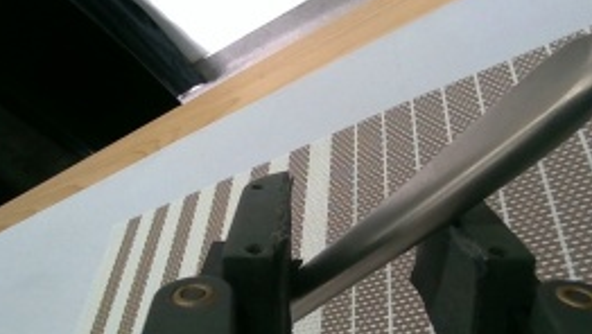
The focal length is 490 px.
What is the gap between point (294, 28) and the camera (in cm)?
179.8

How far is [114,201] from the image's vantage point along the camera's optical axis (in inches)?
12.10

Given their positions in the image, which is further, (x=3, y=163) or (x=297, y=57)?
(x=3, y=163)

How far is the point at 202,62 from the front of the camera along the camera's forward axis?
6.443ft

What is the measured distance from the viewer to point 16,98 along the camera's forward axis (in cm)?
142.4

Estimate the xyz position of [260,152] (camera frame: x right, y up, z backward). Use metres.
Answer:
(-0.017, 0.007, -0.239)

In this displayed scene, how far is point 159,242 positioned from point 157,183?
49mm

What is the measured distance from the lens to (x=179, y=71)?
1.926 meters

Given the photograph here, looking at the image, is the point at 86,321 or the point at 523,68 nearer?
the point at 523,68

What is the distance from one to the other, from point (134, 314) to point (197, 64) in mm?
1837

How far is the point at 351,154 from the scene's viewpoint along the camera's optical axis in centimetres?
19.7

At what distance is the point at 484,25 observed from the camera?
0.640 ft

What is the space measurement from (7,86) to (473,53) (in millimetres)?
1508

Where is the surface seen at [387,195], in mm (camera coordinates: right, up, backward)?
(33, -10, -173)

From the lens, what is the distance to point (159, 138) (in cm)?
37.3

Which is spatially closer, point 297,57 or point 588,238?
point 588,238

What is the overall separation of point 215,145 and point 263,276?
19.9 cm

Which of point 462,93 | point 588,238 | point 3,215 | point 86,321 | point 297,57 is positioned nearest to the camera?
point 588,238

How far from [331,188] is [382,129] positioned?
3.1cm

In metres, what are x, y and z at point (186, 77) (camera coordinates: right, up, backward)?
(-0.425, 0.346, -1.945)

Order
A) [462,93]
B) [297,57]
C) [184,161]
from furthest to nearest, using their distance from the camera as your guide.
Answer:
1. [297,57]
2. [184,161]
3. [462,93]

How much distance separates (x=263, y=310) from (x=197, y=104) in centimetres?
30.4

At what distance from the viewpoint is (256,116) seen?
0.262 metres
